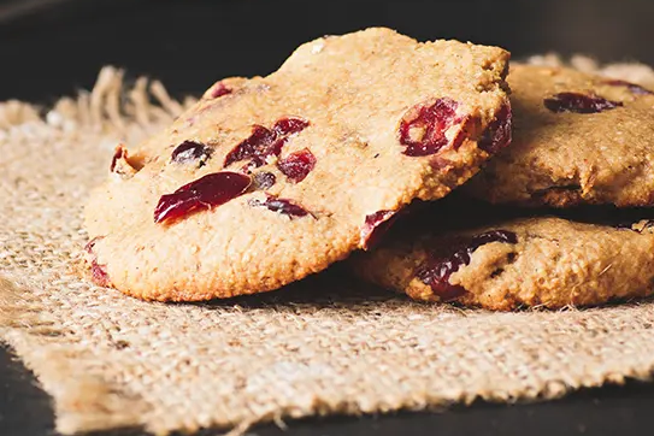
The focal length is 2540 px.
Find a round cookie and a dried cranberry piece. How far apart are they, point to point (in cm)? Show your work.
Round cookie: at (295, 165), depth ≈ 46.7 cm
Dried cranberry piece: at (455, 261), depth ≈ 46.0 cm
Gap in the image plane ≈ 3.4 cm
Depth gap = 46.7 − 46.0 = 0.7 cm
Total distance = √(gap in the image plane² + depth gap²) = √(3.4² + 0.7²) = 3.5 cm
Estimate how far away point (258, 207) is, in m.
0.459
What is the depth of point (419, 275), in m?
0.461
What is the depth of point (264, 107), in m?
0.485
